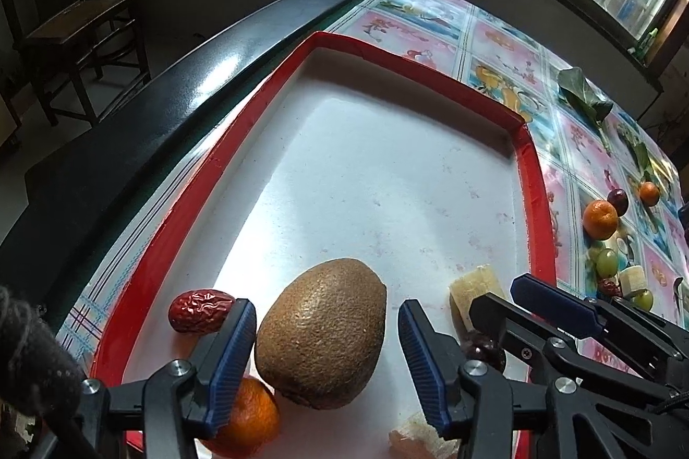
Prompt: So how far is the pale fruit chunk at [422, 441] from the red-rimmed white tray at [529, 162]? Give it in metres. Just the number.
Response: 0.217

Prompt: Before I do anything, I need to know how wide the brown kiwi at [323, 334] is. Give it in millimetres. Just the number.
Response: 44

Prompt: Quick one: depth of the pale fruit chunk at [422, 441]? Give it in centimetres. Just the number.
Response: 9.9

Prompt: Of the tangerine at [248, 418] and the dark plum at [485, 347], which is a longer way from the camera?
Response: dark plum

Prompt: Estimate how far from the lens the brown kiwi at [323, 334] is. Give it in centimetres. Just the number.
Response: 10.2

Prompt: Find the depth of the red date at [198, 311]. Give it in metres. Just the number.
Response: 0.121

